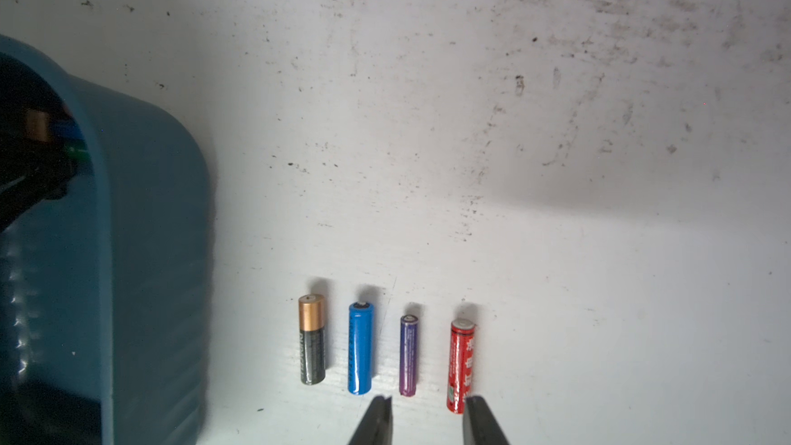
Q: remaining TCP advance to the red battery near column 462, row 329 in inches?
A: 2.5
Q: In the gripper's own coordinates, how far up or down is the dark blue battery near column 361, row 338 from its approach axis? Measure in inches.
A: down: 1.3
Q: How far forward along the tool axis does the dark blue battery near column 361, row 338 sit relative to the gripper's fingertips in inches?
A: 2.6
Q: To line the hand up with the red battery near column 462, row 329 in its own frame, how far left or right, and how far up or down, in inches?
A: right: 0.9, down: 0.9
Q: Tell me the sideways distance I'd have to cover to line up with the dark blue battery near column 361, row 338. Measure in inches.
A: left: 1.3
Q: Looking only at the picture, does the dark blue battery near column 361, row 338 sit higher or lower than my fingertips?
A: higher
